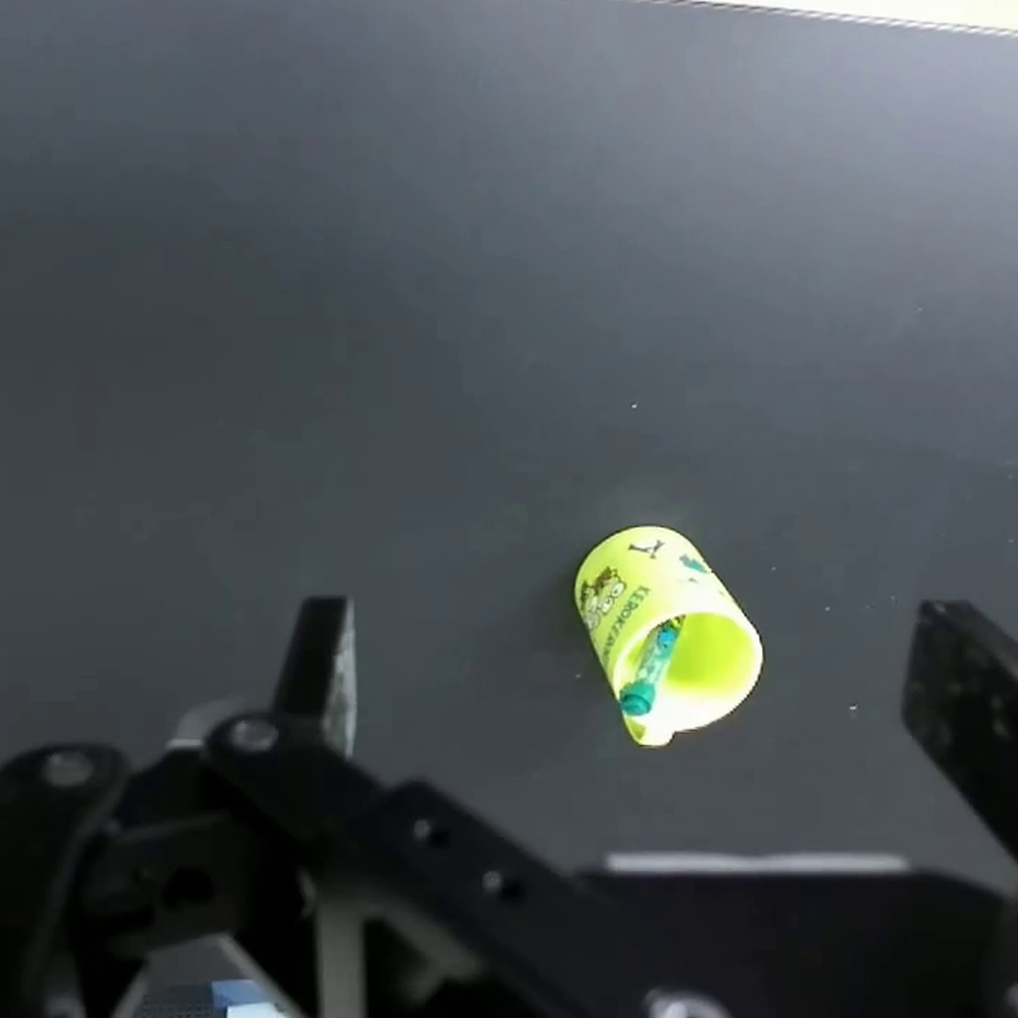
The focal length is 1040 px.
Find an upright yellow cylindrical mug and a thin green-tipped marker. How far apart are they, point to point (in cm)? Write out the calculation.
Upright yellow cylindrical mug: at (624, 583), depth ≈ 60.3 cm
Thin green-tipped marker: at (653, 665), depth ≈ 58.8 cm
Difference across the image ≈ 4.8 cm
Depth difference = 60.3 − 58.8 = 1.5 cm
Straight-line distance = √(difference across the image² + depth difference²) = √(4.8² + 1.5²) = 5.0 cm
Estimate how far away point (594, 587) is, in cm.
62.8
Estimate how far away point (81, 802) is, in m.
0.103
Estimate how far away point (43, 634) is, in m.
0.627
